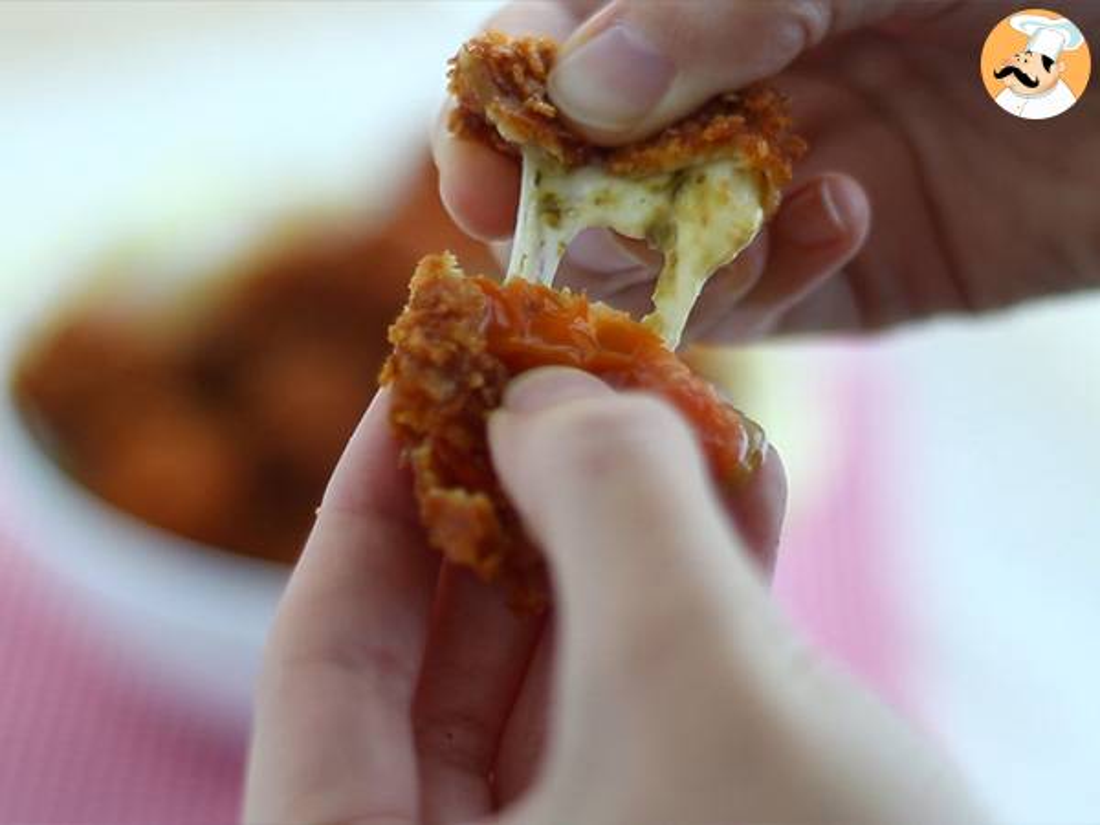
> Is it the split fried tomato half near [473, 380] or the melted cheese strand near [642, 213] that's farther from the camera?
the melted cheese strand
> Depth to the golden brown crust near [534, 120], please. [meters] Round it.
0.22 m
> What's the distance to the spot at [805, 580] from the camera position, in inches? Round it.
13 in
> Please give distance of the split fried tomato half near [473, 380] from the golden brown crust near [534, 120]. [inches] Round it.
2 in
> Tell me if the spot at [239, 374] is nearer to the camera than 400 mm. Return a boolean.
true
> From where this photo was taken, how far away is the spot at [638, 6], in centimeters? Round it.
23 cm
